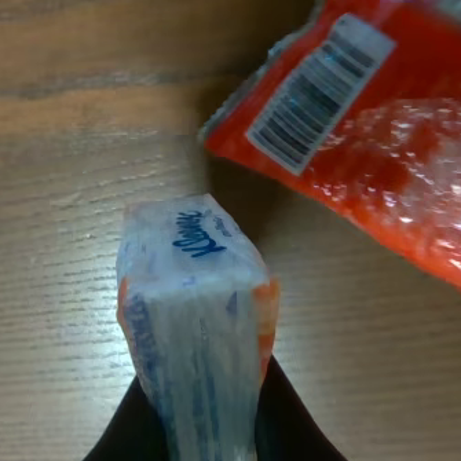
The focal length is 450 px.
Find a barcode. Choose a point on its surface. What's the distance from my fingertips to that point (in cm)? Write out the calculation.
Where the fingertips would meet: pixel (198, 390), depth ≈ 9.5 cm
Barcode: pixel (315, 97), depth ≈ 12.2 cm
Ahead = object depth - fingertip depth = 12.2 - 9.5 = 2.7 cm
Right of the fingertips ≈ 3.2 cm
Down from the fingertips ≈ -7.0 cm
Total distance = sqrt(ahead^2 + right^2 + down^2) = sqrt(2.7^2 + 3.2^2 + (-7.0)^2) = 8.2 cm
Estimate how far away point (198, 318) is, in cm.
6.6
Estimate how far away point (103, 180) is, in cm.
16.1
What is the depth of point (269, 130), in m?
0.13
